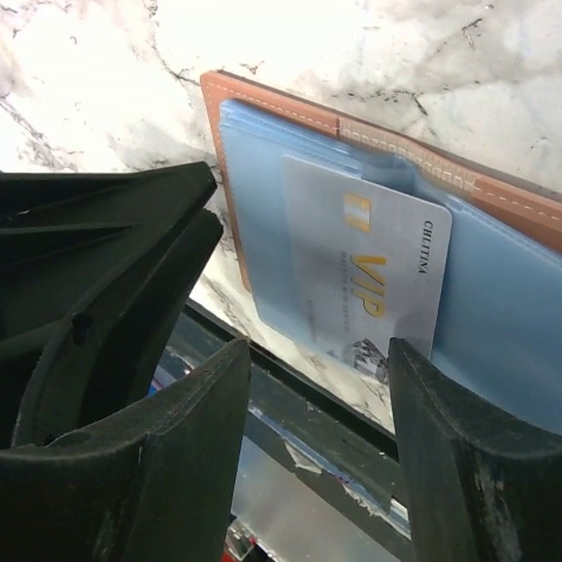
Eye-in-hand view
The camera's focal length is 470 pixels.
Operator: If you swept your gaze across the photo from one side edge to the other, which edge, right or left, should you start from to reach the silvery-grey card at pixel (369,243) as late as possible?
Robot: Left
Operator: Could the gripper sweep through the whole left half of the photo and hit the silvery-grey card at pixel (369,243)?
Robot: No
